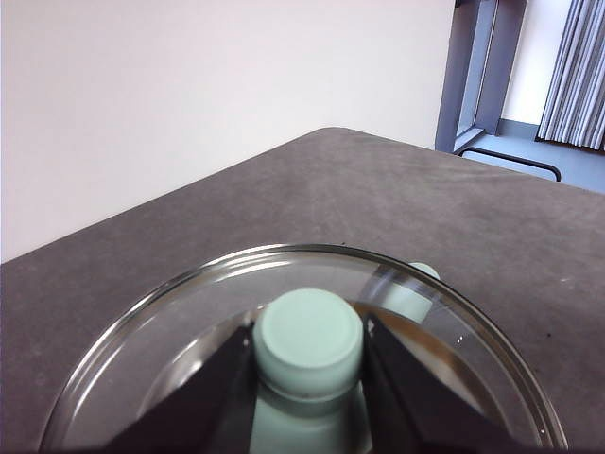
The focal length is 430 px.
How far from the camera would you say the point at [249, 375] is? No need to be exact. about 10 cm
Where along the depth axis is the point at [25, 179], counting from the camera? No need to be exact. about 49 cm
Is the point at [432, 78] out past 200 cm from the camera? no
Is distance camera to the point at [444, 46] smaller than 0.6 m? no
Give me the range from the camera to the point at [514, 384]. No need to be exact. about 14 cm
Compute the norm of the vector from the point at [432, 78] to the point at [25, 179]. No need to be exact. about 105 cm
